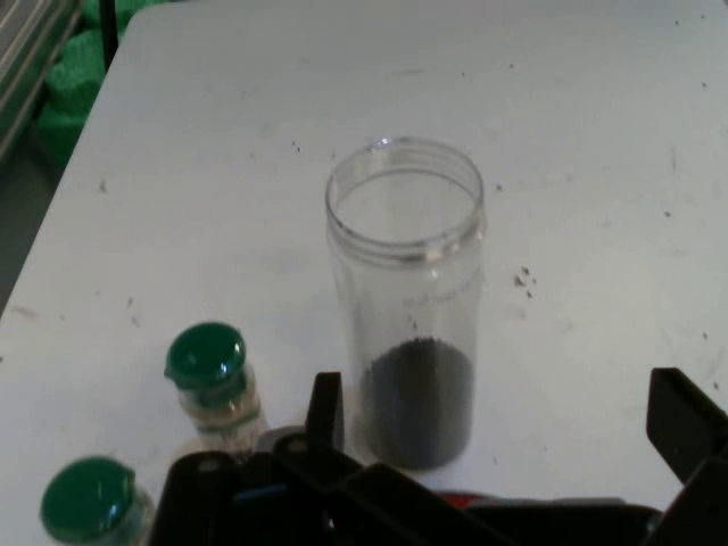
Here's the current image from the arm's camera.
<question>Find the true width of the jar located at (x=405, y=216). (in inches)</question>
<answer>Approximately 2.3 in.</answer>
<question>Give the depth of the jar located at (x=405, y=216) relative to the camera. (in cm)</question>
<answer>30.6 cm.</answer>
